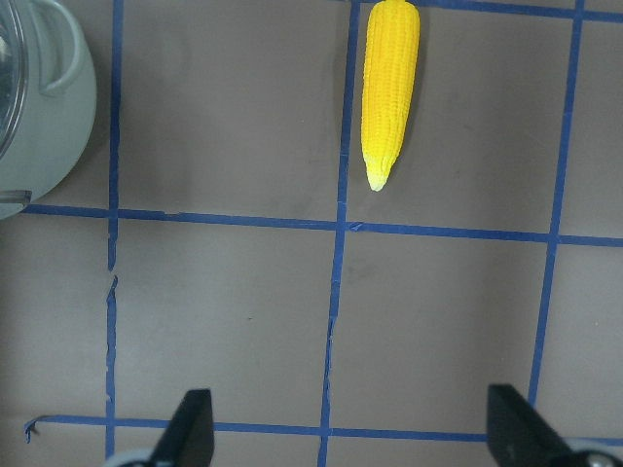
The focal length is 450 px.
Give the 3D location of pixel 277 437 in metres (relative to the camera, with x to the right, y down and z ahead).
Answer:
(-0.040, 0.234, 0.522)

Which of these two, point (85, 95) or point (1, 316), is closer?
point (85, 95)

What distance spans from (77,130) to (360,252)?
0.305 m

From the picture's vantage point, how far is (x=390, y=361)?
0.513m

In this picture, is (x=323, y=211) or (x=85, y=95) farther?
(x=323, y=211)

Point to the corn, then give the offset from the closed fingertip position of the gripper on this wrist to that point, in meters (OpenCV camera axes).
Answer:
(389, 88), offset (0.062, -0.199, 0.273)

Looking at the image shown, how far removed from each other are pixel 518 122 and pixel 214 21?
1.098ft

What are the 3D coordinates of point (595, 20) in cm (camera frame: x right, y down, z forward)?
(29.6, -22.5, 47.0)

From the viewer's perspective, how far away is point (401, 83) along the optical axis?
17.11 inches

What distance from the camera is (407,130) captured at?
480 mm

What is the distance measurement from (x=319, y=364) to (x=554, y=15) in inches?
17.71

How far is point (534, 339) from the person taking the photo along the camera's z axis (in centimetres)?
51.4

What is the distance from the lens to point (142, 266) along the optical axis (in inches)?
19.35

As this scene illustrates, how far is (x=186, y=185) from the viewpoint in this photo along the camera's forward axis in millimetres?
482

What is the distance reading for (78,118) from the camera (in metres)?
0.412

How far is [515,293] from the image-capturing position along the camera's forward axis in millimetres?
506

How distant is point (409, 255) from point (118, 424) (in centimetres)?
38.2

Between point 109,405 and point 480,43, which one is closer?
point 480,43
